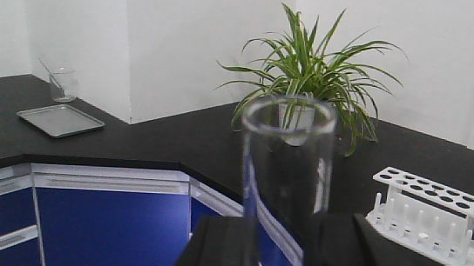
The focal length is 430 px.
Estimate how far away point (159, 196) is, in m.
1.089
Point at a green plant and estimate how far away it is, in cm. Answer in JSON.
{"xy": [299, 66], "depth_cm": 118.4}
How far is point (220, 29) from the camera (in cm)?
138.1
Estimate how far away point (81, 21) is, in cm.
130.0
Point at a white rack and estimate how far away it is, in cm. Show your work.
Location: (436, 232)
Edge pixels: (418, 251), (444, 185)
Size in pixels = √((444 − 418)² + (251 − 185)²) = 71 px
Real size ≈ 13.2 cm
Distance from the camera = focal length × real size ÷ size in pixels = 430 × 13.2 ÷ 71 = 79.9 cm
